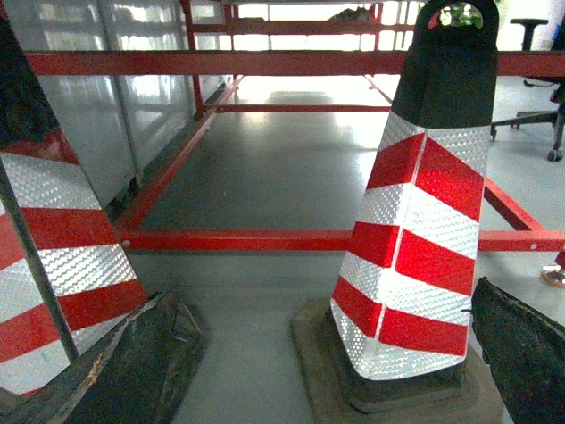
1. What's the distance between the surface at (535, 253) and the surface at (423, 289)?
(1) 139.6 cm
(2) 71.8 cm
2
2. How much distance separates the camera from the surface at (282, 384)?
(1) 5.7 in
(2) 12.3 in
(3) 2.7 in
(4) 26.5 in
4
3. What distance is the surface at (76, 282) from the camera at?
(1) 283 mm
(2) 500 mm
2
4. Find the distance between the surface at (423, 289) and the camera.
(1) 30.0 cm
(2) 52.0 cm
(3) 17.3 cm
2
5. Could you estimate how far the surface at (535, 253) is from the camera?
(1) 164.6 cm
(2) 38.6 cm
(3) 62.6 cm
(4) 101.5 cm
4
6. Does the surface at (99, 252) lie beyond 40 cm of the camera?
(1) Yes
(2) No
1
